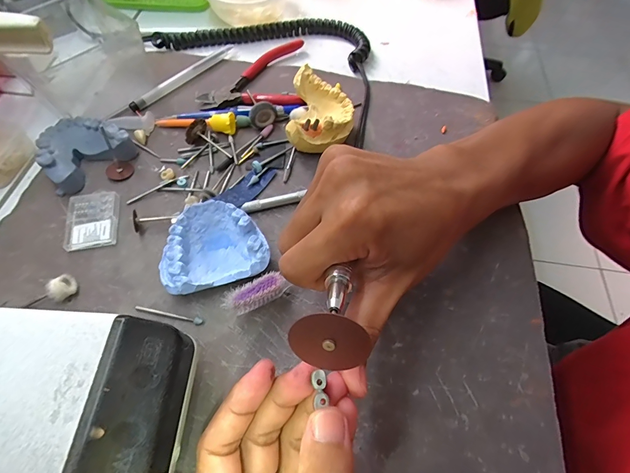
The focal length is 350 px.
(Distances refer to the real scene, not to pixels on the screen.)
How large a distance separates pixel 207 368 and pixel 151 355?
0.059m

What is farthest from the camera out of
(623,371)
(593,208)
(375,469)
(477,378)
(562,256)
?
(562,256)

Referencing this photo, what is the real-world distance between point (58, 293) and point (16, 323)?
0.241 feet

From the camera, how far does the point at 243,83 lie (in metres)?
0.350

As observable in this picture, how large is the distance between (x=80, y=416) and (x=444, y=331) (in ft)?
0.667

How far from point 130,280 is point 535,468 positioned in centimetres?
27.5

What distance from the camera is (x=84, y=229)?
0.257 meters

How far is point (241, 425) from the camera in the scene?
15.5 cm

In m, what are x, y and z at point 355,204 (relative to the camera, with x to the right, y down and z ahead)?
(0.018, -0.014, 0.153)

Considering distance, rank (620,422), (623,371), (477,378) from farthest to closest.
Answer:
(623,371)
(620,422)
(477,378)

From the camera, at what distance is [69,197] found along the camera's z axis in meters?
0.276

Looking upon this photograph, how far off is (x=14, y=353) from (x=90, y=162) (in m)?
0.192

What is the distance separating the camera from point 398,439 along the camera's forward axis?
20.1 centimetres

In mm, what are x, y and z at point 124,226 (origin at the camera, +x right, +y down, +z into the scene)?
(-144, -7, 264)

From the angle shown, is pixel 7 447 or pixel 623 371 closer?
pixel 7 447

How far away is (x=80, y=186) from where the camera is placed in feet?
0.914

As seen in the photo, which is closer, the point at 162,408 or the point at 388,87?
the point at 162,408

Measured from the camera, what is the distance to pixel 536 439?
0.660 ft

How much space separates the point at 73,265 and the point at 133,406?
0.143 metres

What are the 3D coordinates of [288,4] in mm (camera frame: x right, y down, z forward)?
(-32, -274, 413)

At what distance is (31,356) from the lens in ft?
0.501

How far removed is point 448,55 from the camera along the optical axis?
40.3 cm
